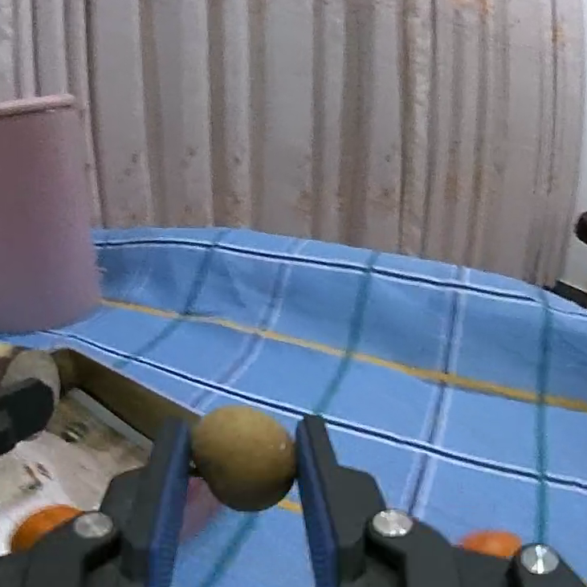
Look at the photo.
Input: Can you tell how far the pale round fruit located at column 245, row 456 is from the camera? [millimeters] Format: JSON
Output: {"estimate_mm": 108}
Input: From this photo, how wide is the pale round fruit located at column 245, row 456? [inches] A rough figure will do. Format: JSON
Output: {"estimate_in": 1}
